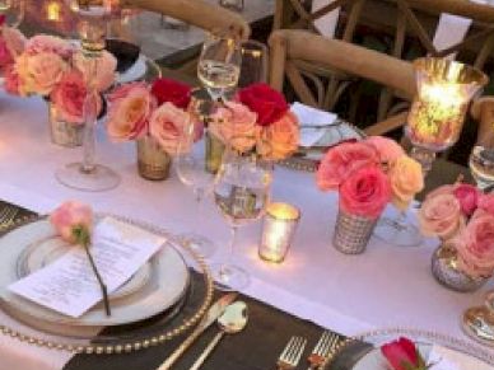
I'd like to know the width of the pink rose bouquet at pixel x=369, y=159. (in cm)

15.3

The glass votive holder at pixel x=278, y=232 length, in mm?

88

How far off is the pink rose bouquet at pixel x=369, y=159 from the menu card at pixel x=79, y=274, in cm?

45.6

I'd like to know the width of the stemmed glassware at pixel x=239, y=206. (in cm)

6.9

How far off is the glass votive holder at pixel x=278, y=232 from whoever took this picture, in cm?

170.8

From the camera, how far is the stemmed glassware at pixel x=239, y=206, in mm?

1617

